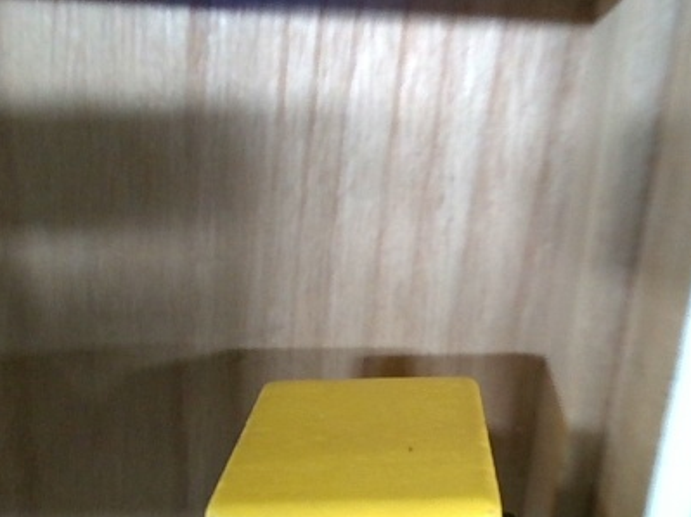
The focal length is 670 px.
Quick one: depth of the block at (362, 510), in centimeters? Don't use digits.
twelve centimetres

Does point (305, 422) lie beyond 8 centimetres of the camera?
yes

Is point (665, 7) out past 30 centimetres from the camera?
no

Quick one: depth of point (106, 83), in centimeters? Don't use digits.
sixteen centimetres

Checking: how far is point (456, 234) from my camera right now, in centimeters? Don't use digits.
seventeen centimetres

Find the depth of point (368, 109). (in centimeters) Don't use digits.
sixteen centimetres

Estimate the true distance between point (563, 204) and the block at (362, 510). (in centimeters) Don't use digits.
nine centimetres

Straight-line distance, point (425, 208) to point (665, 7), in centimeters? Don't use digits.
seven centimetres

